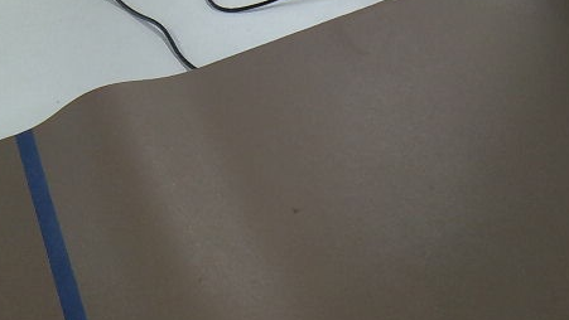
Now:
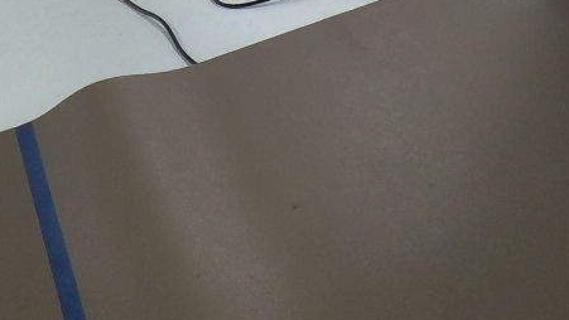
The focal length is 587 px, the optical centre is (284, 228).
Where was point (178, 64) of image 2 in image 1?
[177, 70]
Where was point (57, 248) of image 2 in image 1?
[59, 255]
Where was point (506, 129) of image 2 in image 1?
[505, 130]
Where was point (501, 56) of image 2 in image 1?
[499, 57]
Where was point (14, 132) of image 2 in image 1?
[14, 140]
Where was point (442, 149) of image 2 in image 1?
[441, 151]
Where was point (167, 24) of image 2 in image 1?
[165, 29]
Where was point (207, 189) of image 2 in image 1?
[208, 194]
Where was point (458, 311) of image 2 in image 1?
[460, 313]
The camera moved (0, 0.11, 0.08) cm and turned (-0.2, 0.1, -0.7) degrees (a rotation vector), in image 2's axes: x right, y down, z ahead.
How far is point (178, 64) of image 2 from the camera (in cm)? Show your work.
In image 1: (177, 70)
Lens distortion: small
With the camera's turn undone = (177, 70) rotated by (0.2, -0.1, 0.7) degrees = (178, 66)
Parallax in y = 66 - 64 = 2 px, too small to triangulate
Depth by eye ≈ 50.0 cm
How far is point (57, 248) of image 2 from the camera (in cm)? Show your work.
In image 1: (59, 255)
Lens distortion: small
With the camera's turn undone = (59, 255) rotated by (0.2, -0.1, 0.7) degrees = (58, 250)
Parallax in y = 250 - 248 = 2 px, too small to triangulate
Depth by eye ≈ 29.8 cm
